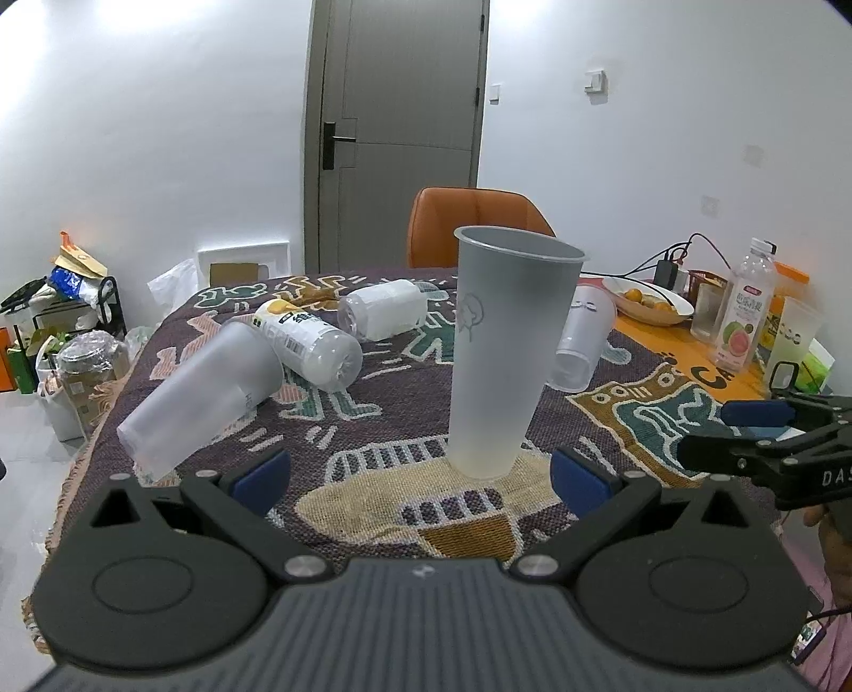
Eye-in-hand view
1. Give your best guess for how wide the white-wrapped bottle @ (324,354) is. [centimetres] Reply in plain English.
The white-wrapped bottle @ (324,354) measures 5.7 centimetres across.
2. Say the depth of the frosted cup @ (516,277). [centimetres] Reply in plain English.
The distance from the camera to the frosted cup @ (516,277) is 20.8 centimetres.
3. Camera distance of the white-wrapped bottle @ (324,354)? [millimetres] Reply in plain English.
The z-distance from the camera to the white-wrapped bottle @ (324,354) is 365 millimetres.
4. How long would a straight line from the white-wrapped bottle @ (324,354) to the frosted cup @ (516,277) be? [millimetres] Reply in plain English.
The white-wrapped bottle @ (324,354) and the frosted cup @ (516,277) are 216 millimetres apart.
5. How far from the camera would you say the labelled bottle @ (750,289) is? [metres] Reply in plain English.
From the viewpoint of this photo, the labelled bottle @ (750,289) is 0.446 metres away.
